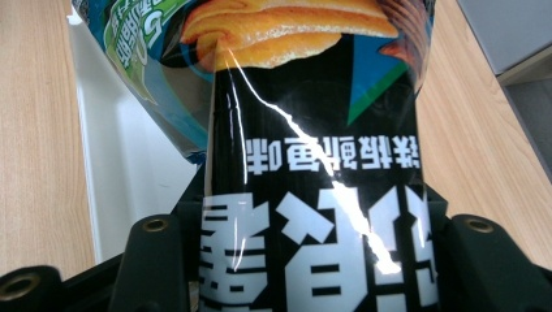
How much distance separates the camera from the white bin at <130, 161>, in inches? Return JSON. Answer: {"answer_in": 8.8}
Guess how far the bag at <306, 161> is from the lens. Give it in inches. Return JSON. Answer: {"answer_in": 2.5}
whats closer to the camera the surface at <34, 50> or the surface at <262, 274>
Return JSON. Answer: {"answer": "surface at <262, 274>"}
